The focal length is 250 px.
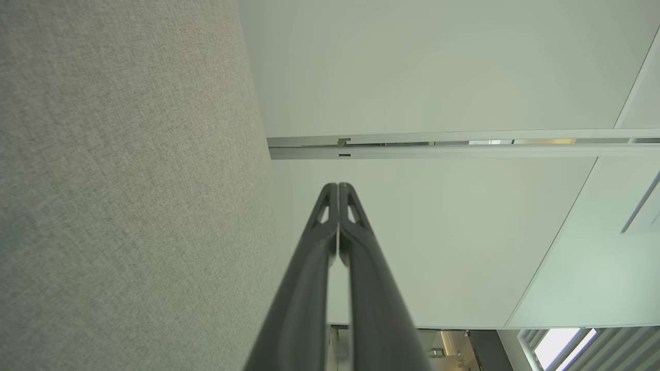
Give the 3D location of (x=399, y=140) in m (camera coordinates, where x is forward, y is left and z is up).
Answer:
(0.717, -0.193, 0.100)

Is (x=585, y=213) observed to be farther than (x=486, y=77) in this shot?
Yes

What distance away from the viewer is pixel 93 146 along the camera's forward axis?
0.464ft

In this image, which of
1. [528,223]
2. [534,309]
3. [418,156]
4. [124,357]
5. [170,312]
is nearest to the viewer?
[124,357]

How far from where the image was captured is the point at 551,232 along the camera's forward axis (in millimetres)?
820

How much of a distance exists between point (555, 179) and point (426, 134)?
41.5 centimetres

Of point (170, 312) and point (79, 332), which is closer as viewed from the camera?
point (79, 332)

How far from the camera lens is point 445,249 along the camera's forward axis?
2.906 ft

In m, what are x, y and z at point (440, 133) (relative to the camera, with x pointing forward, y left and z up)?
(0.692, -0.300, 0.117)

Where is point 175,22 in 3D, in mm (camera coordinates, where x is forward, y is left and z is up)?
(211, 136, 133)

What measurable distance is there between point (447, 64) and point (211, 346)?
0.69 metres

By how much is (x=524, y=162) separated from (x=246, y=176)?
0.76 m

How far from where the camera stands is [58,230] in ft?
0.40

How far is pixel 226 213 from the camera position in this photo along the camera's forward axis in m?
0.28

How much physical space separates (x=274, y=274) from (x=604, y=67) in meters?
0.89

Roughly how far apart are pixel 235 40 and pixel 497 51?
22.90 inches

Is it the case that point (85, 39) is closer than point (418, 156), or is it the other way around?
point (85, 39)

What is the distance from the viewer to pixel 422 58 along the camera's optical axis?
595mm

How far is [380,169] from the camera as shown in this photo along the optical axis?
76.8 cm

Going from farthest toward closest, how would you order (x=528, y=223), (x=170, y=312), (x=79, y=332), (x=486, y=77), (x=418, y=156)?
1. (x=528, y=223)
2. (x=418, y=156)
3. (x=486, y=77)
4. (x=170, y=312)
5. (x=79, y=332)

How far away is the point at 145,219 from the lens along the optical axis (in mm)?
177

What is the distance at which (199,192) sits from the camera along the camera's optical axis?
0.24 meters

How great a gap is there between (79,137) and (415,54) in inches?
24.80
